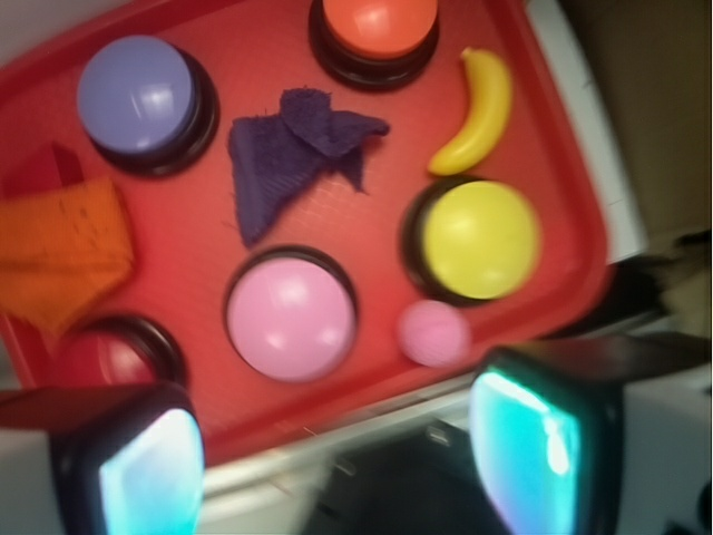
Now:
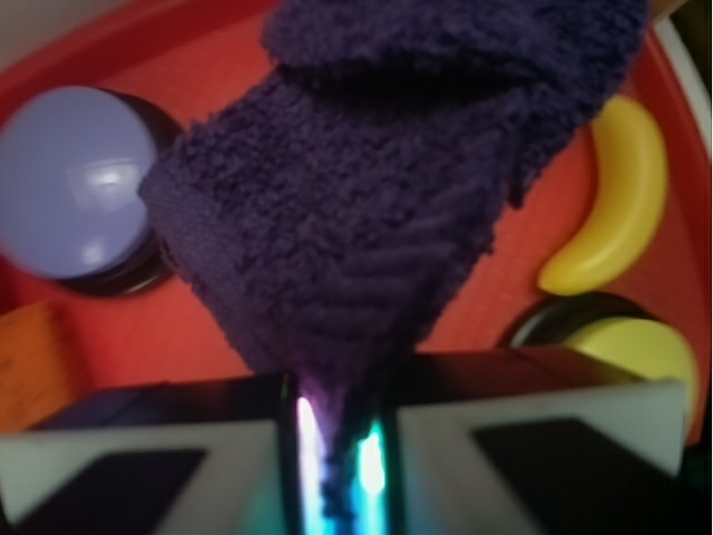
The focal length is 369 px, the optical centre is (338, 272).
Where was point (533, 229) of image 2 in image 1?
[432, 134]
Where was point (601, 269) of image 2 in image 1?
[468, 153]
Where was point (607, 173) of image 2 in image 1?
[477, 94]
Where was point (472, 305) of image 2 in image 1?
[391, 182]
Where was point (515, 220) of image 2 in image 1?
[420, 128]
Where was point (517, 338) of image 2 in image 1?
[417, 199]
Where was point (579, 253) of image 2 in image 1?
[455, 144]
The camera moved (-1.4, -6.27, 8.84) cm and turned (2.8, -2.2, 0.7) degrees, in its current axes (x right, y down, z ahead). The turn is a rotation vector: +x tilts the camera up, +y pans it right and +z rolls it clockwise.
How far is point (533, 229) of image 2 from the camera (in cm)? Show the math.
Match in image 1: (432, 134)
Lens distortion: small
Corrected for the turn = (432, 134) rotated by (-2.8, 2.2, -0.7) degrees = (444, 152)
Shift in x = 444 - 533 = -89 px
Pixels from centre = 444 - 338 = 106 px
Depth = (focal length * move right - pixels from centre * move ahead) / shift = (369 * (-1.4) - 106 * 8.84) / (-89) = (-516.6 - 937.04) / (-89) = -1453.64 / (-89) = 16.3 cm
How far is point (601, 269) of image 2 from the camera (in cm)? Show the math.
Match in image 1: (468, 153)
Lens distortion: too large to triangulate
Depth by eye ≈ 13.8 cm
